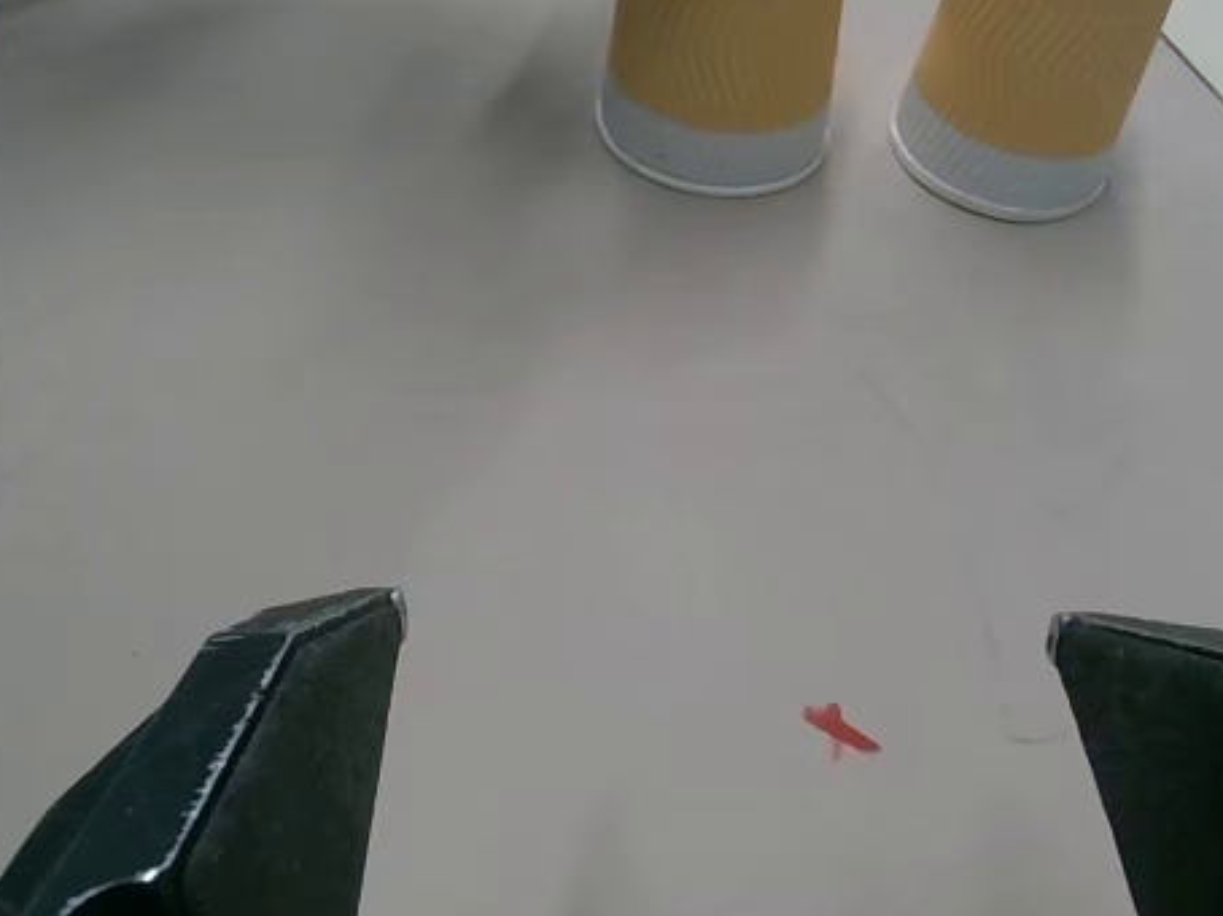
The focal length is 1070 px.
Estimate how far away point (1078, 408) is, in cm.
28.5
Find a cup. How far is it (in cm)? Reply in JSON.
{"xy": [715, 95], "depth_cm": 29.6}
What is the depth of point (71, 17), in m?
0.343
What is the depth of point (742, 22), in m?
0.279
